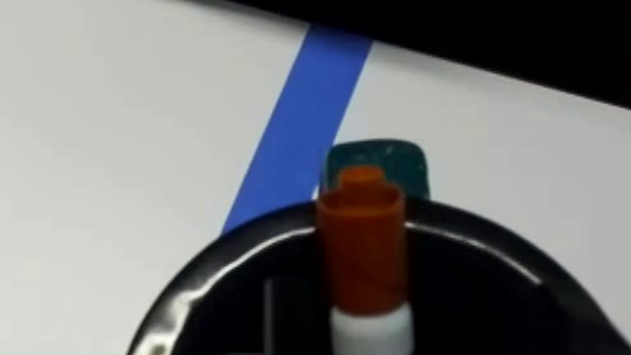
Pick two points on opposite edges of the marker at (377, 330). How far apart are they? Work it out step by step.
True span: about 1.7 cm
Endpoints: (332, 333), (412, 328)
Span in pixels = sqrt((412 - 332)^2 + (333 - 328)^2) = 80 px
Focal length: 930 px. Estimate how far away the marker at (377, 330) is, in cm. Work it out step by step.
Depth = focal length * true span / span in pixels = 930 * 1.7 / 80 = 19.8 cm
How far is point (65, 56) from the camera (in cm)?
33.4
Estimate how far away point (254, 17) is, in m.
0.340
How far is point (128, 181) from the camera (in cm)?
31.0
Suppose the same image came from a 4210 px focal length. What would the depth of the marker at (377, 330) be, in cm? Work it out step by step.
Depth = focal length * true span / span in pixels = 4210 * 1.7 / 80 = 89.5 cm
